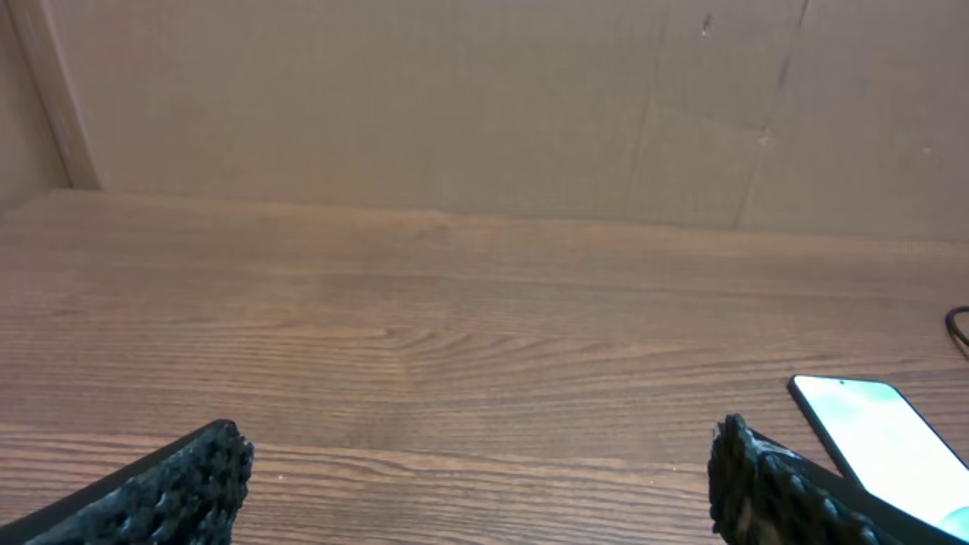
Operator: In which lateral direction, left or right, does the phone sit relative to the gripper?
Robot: right
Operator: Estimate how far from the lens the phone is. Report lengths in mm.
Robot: 308 millimeters
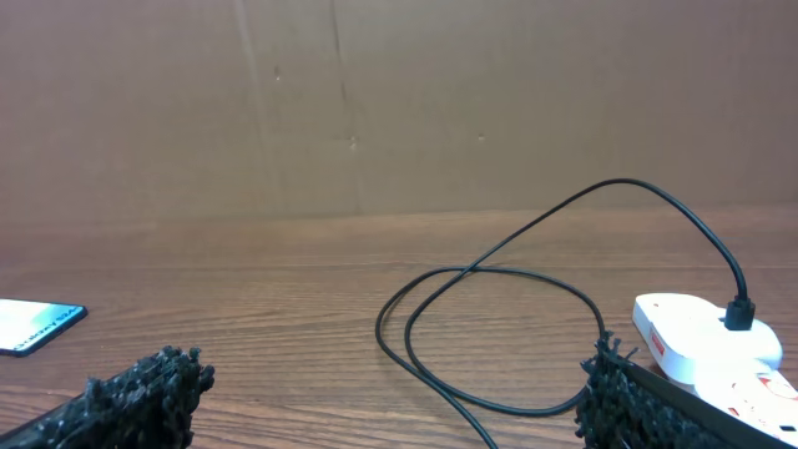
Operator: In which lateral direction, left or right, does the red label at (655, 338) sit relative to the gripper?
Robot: right
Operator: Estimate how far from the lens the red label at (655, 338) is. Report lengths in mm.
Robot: 296 millimeters
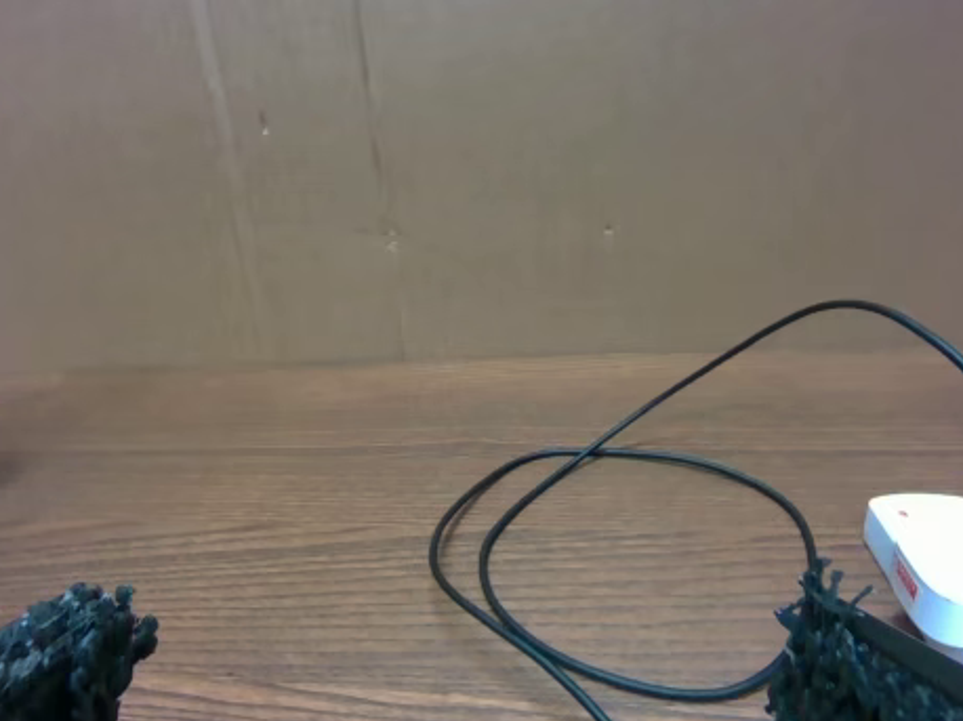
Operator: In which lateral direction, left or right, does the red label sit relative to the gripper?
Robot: right
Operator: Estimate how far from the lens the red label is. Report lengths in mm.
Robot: 297 millimeters
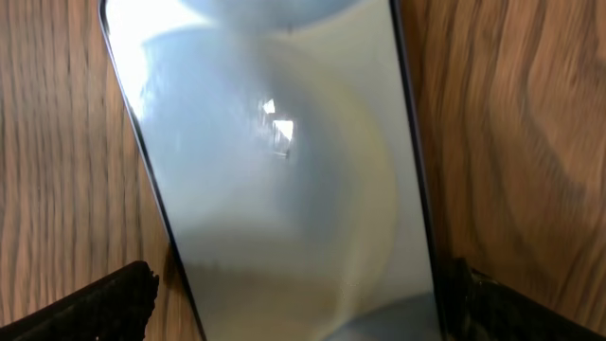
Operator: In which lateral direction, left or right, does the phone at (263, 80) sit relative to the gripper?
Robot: left
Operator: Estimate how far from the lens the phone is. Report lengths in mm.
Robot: 87 millimeters
